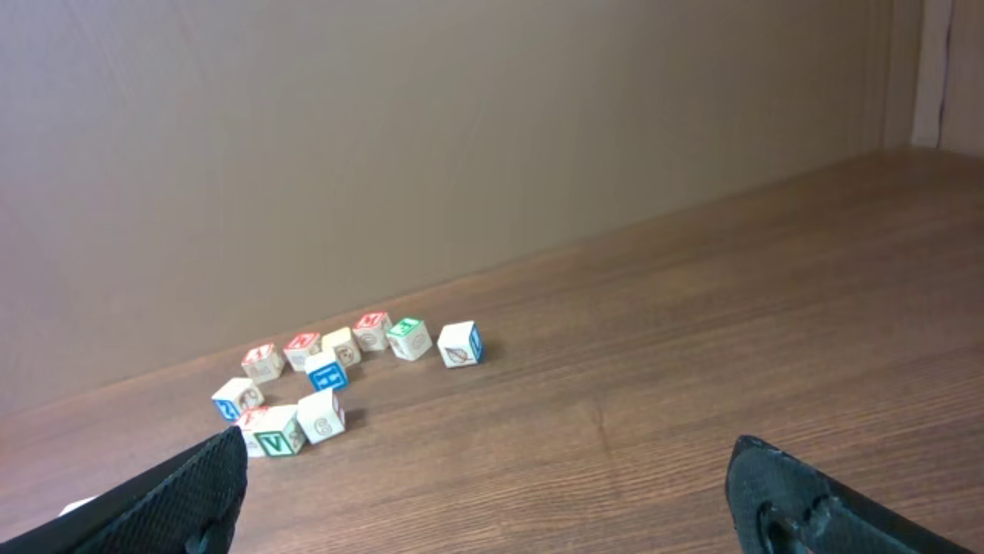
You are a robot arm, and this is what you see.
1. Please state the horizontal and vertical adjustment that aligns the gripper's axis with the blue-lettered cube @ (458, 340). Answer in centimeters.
left 2.8 cm; down 16.8 cm
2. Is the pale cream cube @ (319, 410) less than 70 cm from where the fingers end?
yep
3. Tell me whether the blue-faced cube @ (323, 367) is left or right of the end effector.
left
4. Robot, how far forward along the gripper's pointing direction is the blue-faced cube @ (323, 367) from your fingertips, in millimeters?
329 mm
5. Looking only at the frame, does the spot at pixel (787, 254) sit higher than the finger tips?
yep
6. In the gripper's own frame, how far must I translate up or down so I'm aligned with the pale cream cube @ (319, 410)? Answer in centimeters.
down 20.2 cm
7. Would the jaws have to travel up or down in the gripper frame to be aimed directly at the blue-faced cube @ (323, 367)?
down
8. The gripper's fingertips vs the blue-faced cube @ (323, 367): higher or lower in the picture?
lower
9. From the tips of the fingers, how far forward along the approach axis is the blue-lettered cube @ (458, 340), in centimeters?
31.2 cm
